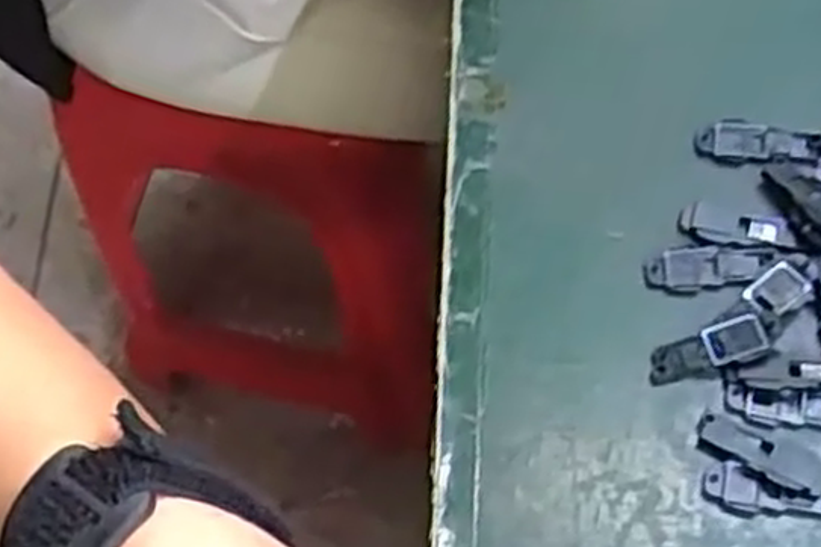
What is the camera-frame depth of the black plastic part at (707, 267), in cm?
36.0
